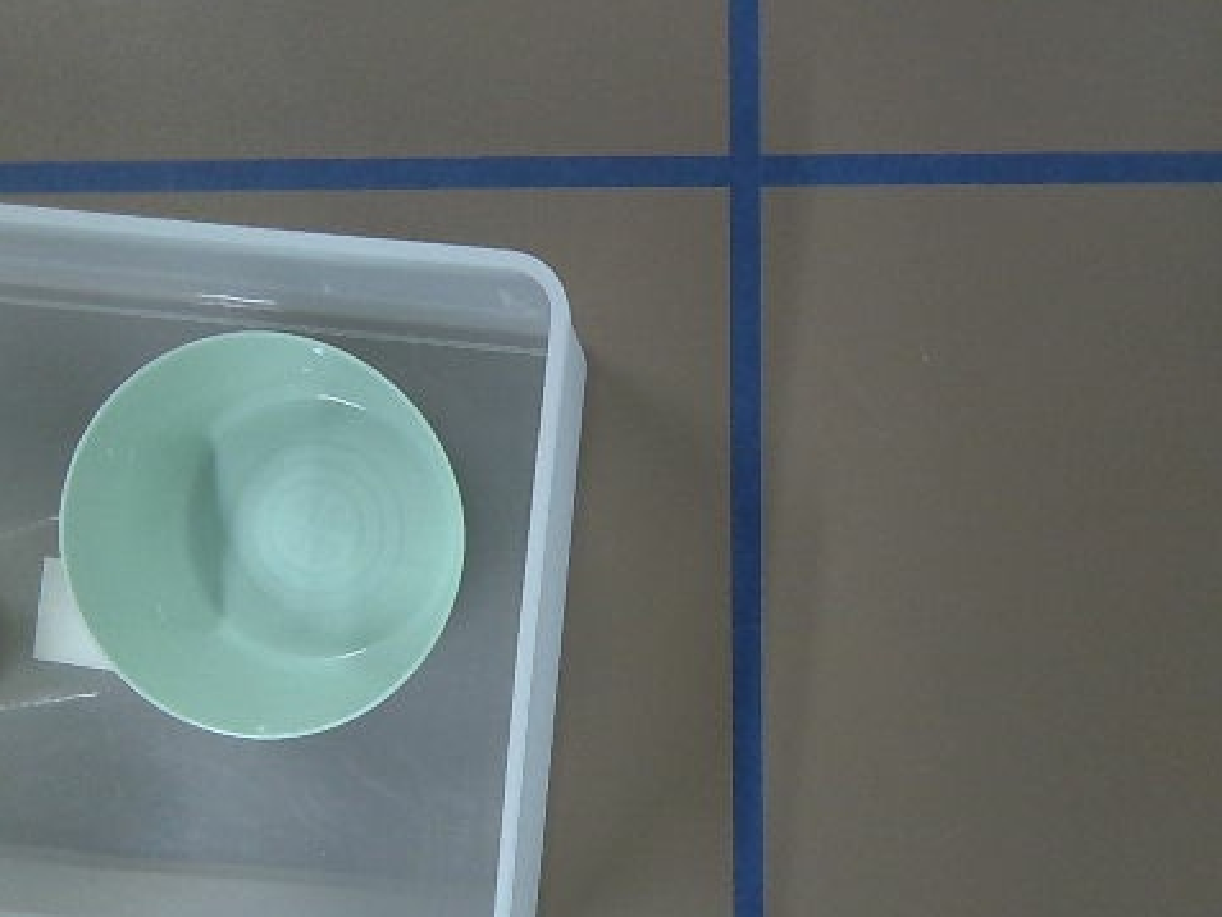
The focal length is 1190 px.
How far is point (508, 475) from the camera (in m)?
0.390
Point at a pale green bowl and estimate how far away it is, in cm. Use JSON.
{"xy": [265, 536], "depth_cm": 39.0}
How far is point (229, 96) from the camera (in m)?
0.383
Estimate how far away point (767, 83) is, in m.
0.381
